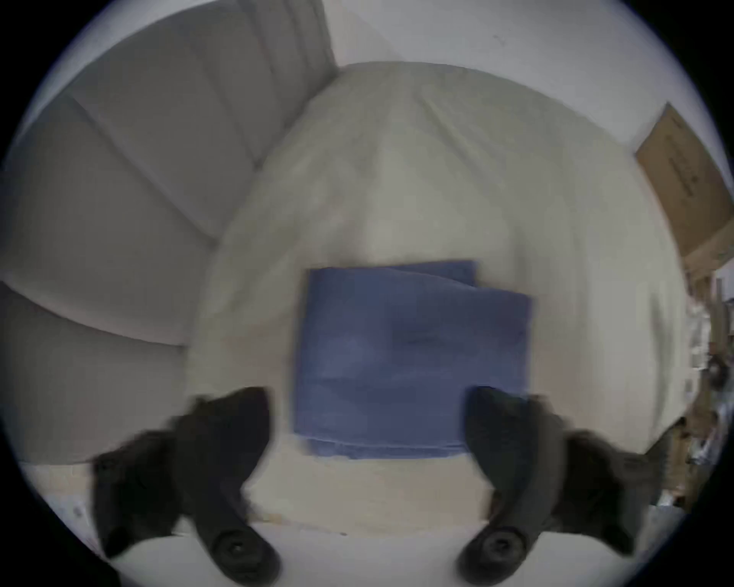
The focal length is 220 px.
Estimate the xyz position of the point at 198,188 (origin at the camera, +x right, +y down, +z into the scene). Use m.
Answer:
(-0.227, -0.142, 0.212)

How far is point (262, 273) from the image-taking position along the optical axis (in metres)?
0.240

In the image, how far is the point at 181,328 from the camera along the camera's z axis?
21.9 cm

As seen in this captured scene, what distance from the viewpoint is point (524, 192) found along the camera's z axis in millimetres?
248

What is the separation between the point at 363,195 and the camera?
0.857ft

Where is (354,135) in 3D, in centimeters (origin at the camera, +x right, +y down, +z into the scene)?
(-2.3, -27.1, 30.6)

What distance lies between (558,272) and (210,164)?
0.496m

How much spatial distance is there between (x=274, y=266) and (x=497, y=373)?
0.872ft

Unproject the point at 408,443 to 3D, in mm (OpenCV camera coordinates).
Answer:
(35, 126, 154)

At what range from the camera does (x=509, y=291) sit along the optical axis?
0.642ft

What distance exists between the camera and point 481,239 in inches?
9.06

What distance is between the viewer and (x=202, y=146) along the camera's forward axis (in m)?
0.190

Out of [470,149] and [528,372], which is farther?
[470,149]

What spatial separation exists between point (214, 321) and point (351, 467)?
231mm

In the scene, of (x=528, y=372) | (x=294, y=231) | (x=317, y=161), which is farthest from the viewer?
(x=317, y=161)

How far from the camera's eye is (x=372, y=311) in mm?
179

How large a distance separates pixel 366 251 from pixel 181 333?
0.269 m

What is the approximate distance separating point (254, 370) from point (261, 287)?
3.74 inches

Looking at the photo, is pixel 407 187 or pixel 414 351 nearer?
pixel 414 351

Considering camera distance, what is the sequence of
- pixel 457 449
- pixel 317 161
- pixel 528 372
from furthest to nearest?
pixel 317 161 → pixel 528 372 → pixel 457 449

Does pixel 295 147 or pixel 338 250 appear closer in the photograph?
pixel 338 250

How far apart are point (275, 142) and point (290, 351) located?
1.258 feet

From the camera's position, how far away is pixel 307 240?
0.248 m
